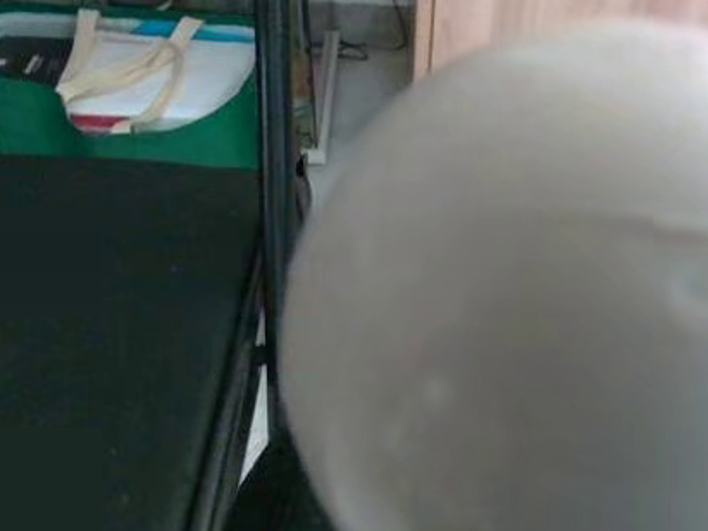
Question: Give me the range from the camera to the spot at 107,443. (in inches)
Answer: About 15.8 inches

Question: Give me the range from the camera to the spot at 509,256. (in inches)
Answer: About 3.1 inches

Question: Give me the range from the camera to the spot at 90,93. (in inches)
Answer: About 36.0 inches

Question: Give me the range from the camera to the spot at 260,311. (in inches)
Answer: About 19.1 inches

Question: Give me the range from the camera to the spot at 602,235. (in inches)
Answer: About 3.1 inches

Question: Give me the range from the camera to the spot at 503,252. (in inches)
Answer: About 3.1 inches

